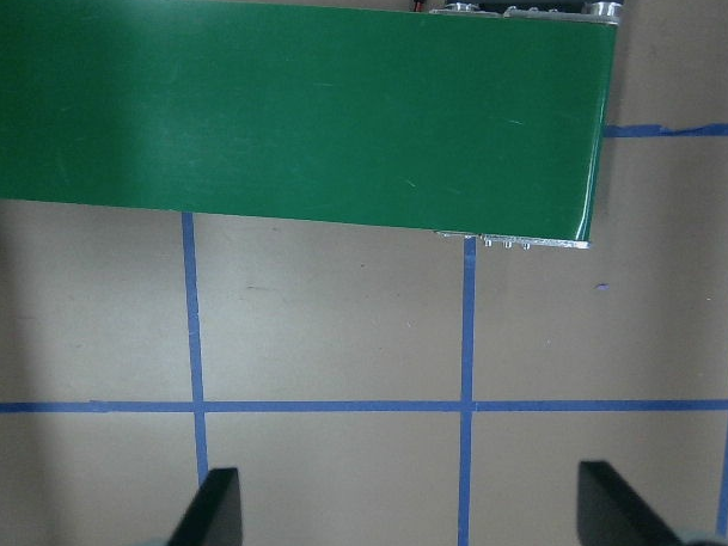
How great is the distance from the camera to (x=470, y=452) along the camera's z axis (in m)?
0.515

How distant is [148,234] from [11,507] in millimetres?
309

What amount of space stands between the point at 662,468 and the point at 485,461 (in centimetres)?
16.5

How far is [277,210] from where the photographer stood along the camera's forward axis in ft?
1.339

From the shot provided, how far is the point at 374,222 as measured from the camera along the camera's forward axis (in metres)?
0.407

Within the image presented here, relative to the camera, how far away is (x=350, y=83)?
0.395 metres

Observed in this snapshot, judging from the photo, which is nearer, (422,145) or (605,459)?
(422,145)

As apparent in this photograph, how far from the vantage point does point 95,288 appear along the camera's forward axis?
0.497 m

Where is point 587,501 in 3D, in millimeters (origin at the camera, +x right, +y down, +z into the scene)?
(56, 57, 138)

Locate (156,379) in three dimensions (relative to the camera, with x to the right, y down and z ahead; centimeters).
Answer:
(-19.2, 9.8, 51.1)

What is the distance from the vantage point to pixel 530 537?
52.8 centimetres

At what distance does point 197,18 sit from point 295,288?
227 mm

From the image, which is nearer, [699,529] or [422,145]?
[422,145]

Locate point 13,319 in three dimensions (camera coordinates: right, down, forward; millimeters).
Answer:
(-319, 42, 504)

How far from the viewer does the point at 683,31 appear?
1.464 ft

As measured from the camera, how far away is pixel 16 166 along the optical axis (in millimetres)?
412

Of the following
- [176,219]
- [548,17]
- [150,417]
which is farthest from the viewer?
[150,417]

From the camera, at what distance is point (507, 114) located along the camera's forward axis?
0.394 m

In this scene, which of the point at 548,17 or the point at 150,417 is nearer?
the point at 548,17

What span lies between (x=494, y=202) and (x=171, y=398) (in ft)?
1.115

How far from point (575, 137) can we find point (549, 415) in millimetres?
254

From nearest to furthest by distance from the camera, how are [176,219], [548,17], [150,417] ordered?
[548,17] < [176,219] < [150,417]

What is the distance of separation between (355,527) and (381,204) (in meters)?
0.321
